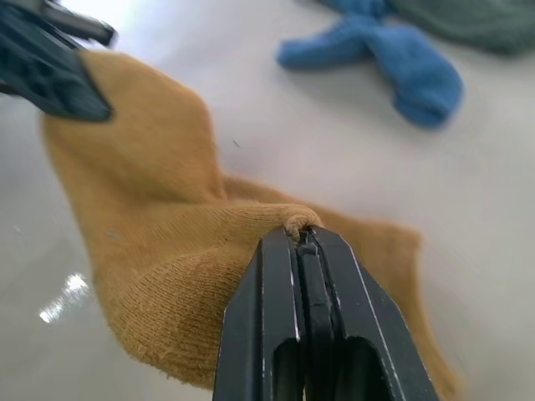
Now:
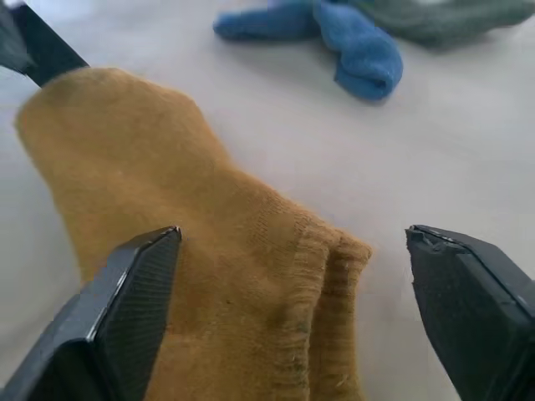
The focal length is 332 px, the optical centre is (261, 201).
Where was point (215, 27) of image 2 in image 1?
[276, 57]
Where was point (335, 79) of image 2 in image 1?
[393, 106]
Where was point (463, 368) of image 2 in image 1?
on the gripper
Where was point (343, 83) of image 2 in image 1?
[401, 110]
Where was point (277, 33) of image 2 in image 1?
[335, 60]
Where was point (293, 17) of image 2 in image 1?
[350, 45]
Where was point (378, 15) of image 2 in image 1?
[441, 26]
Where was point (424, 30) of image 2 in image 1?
[493, 38]
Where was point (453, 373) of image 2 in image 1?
on the gripper
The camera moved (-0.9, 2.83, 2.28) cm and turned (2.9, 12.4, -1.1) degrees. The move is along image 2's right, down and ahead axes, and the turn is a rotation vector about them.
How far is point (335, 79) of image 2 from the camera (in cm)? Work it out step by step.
In image 1: (393, 106)
Lens distortion: small
With the camera's turn undone = (393, 106) rotated by (-2.9, -12.4, 1.1) degrees = (316, 131)
Disparity in y = 131 - 79 = 52 px
Pixels from centre = 131 - 201 = -70 px
Depth = (focal length * move down - pixels from centre * move ahead) / disparity = (332 * 2.83 - (-70) * 2.28) / 52 = (939.56 - (-159.6)) / 52 = 1099.16 / 52 = 21.1 cm
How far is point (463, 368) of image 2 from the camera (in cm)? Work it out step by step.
In image 1: it moves with the camera, so can't triangulate
Depth by eye: about 6.9 cm
